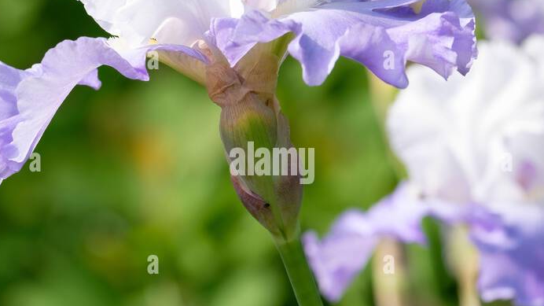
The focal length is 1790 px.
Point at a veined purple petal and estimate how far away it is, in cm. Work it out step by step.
Location: (363, 28)
Opposite edges: (211, 33), (472, 26)
Size in pixels = √((472 − 211)² + (33 − 26)²) = 261 px
Real size ≈ 6.2 cm
Depth = focal length × real size / size in pixels = 1790 × 6.2 / 261 = 42.5 cm
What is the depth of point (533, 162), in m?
0.62
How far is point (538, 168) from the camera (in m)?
0.62
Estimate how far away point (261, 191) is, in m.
0.44
